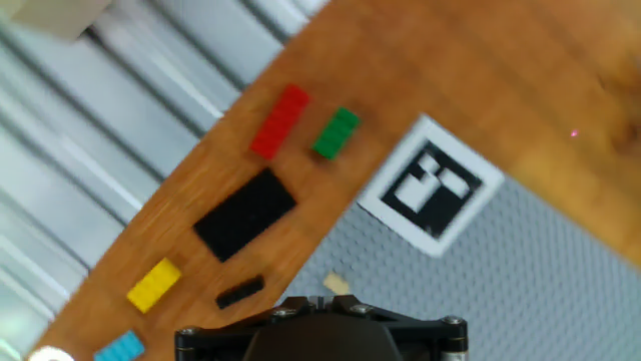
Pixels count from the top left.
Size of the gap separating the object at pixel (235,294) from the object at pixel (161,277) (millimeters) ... 29
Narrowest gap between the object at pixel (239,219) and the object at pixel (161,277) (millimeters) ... 25
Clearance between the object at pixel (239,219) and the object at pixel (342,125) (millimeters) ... 31
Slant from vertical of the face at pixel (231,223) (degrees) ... 89
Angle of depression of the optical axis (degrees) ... 84
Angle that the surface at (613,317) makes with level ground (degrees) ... 0
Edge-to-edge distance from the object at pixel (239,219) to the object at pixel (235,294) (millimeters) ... 18
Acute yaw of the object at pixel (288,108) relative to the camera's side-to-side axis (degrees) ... 57
